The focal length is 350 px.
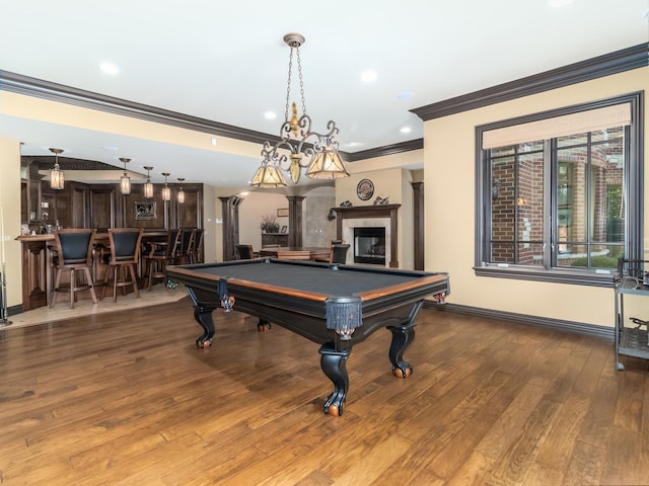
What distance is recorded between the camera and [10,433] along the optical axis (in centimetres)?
189

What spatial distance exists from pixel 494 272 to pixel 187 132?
4638 millimetres

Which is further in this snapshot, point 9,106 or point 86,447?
point 9,106

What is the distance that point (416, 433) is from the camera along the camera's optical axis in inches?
73.8

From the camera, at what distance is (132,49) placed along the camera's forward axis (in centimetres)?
313

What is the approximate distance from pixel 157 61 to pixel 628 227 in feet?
15.9

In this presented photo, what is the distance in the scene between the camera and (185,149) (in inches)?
208

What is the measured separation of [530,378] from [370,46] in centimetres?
304

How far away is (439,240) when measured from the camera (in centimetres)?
466

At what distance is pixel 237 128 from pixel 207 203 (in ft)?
15.9

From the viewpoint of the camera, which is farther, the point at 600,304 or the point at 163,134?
the point at 163,134

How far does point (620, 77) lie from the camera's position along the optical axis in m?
3.37

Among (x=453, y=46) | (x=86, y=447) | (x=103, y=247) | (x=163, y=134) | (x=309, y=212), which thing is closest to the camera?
(x=86, y=447)

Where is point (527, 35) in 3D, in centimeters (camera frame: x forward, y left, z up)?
(299, -176, 180)

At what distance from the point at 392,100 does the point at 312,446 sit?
3.98 meters

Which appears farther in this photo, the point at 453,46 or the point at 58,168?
the point at 58,168

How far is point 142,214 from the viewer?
31.8ft

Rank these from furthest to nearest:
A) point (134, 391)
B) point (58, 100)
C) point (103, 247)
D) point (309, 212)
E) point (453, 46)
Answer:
point (309, 212) > point (103, 247) > point (58, 100) > point (453, 46) > point (134, 391)

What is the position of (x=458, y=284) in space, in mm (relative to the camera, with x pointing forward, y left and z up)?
(4496, -1748, -534)

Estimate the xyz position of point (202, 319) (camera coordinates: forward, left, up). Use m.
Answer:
(3.29, 1.16, -0.73)

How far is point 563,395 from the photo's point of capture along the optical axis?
2.27m

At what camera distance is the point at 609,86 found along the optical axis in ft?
11.2

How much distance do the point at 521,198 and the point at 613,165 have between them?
0.90m
